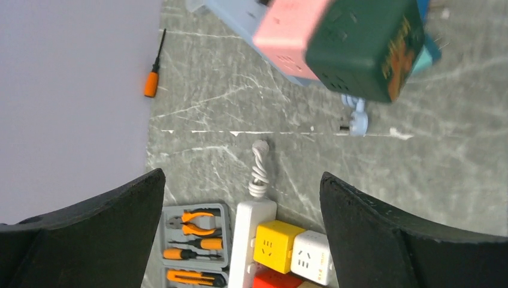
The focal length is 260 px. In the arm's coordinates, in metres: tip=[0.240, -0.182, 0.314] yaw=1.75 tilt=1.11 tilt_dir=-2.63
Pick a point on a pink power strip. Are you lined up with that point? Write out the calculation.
Pink power strip: pixel (284, 32)
Going straight down, the gripper lands at: (357, 178)
Offset right in the picture ~ 0.001 m
Offset up in the picture ~ 0.114 m
Picture right, in the arm's axes = (cos(yaw), sin(yaw)) = (cos(1.75), sin(1.75)) = (-0.178, 0.984)
Picture up, in the arm's axes = (-sin(yaw), cos(yaw)) = (-0.984, -0.178)
Move = offset right * picture right + offset up * picture up = 0.001 * (-0.178, 0.984) + 0.114 * (-0.984, -0.178) = (-0.112, -0.019) m
Target = tip + move = (0.240, -0.182) + (-0.112, -0.019) = (0.128, -0.201) m
Length of the move = sqrt((-0.112)**2 + (-0.019)**2) = 0.114 m
Lined up (within 0.02 m)? 0.114 >= 0.02, so no
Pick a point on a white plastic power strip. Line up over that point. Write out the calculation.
White plastic power strip: pixel (256, 211)
Going straight down, the gripper lands at: (357, 178)
Offset right in the picture ~ -0.143 m
Offset up in the picture ~ -0.054 m
Picture right, in the arm's axes = (cos(yaw), sin(yaw)) = (cos(1.75), sin(1.75)) = (-0.178, 0.984)
Picture up, in the arm's axes = (-sin(yaw), cos(yaw)) = (-0.984, -0.178)
Move = offset right * picture right + offset up * picture up = -0.143 * (-0.178, 0.984) + (-0.054) * (-0.984, -0.178) = (0.079, -0.131) m
Target = tip + move = (0.240, -0.182) + (0.079, -0.131) = (0.319, -0.313) m
Length of the move = sqrt(0.079**2 + (-0.131)**2) = 0.153 m
Lined up before the move (within 0.02 m)? 0.153 >= 0.02, so no
